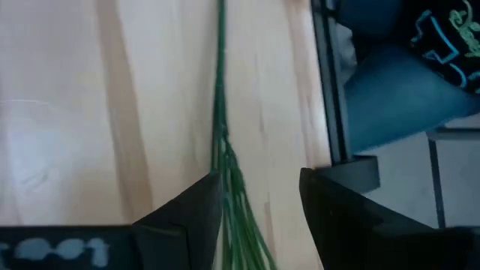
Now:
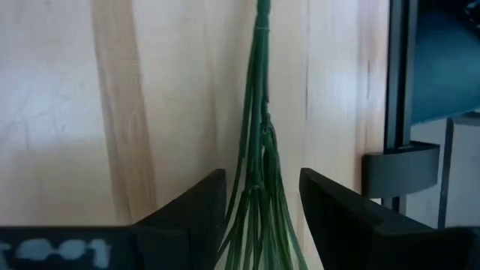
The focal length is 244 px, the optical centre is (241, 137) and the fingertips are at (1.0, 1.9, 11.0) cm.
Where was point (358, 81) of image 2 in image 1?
[301, 111]
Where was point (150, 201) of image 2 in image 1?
[148, 204]
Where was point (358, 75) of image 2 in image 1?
[300, 107]
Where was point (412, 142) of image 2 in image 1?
[355, 156]
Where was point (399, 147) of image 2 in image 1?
[343, 160]
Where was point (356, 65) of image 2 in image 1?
[298, 100]
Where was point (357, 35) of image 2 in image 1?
[295, 78]
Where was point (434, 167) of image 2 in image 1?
[375, 173]
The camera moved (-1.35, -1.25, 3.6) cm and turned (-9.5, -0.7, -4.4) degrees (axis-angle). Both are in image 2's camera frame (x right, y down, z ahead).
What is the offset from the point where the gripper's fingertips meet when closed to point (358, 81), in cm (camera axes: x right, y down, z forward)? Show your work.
Same point in image 1: (301, 111)
Lens distortion: small
With the camera's turn undone = (301, 111) rotated by (9.5, 0.7, 4.4) degrees = (310, 74)
Shift in x = 310 - 358 = -48 px
Pixels from centre = 310 - 241 = 69 px
Depth = (focal length * move right - pixels from centre * move ahead) / shift = (244 * (-1.35) - 69 * 3.6) / (-48) = (-329.4 - 248.4) / (-48) = -577.8 / (-48) = 12.0 cm
Right of the camera = (x - centre x) * depth / focal length = (358 - 241) * 12.0 / 244 = 5.8 cm
Down from the camera = (y - centre y) * depth / focal length = (81 - 137) * 12.0 / 244 = -2.8 cm
Offset = (right, down, depth) - fingertips = (5.8, -2.8, 12.0) - (1.0, 1.9, 11.0) = (4.8, -4.7, 1.0) cm
Is that point where the fingertips would close? no
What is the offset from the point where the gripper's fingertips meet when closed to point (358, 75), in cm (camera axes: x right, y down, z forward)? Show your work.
Same point in image 1: (300, 107)
Lens distortion: small
With the camera's turn undone = (300, 107) rotated by (9.5, 0.7, 4.4) degrees = (309, 70)
Shift in x = 309 - 358 = -49 px
Pixels from centre = 309 - 241 = 68 px
Depth = (focal length * move right - pixels from centre * move ahead) / shift = (244 * (-1.35) - 68 * 3.6) / (-49) = (-329.4 - 244.8) / (-49) = -574.2 / (-49) = 11.7 cm
Right of the camera = (x - centre x) * depth / focal length = (358 - 241) * 11.7 / 244 = 5.6 cm
Down from the camera = (y - centre y) * depth / focal length = (75 - 137) * 11.7 / 244 = -3.0 cm
Offset = (right, down, depth) - fingertips = (5.6, -3.0, 11.7) - (1.0, 1.9, 11.0) = (4.6, -4.9, 0.7) cm
Is that point where the fingertips would close? no
